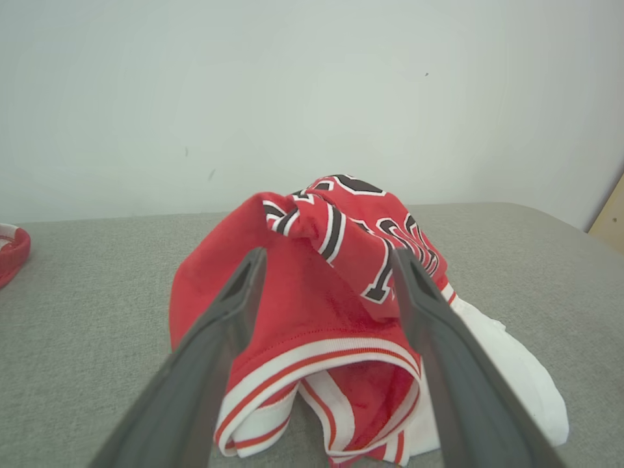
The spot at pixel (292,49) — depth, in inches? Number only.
19
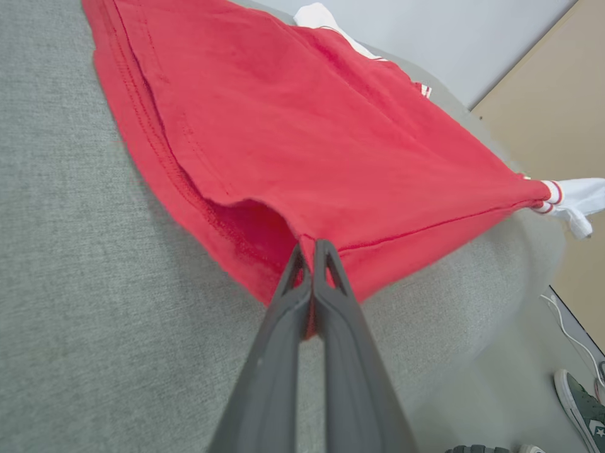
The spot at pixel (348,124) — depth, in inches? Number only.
11
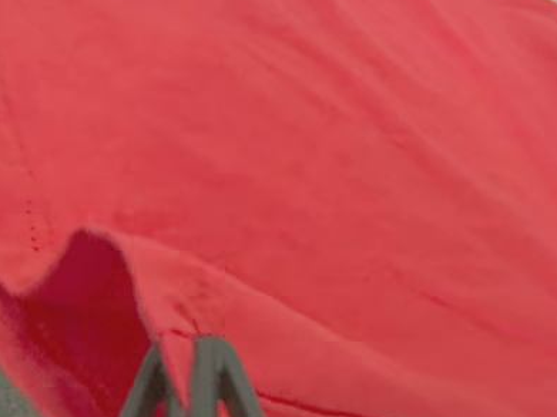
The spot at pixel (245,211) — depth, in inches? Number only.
8
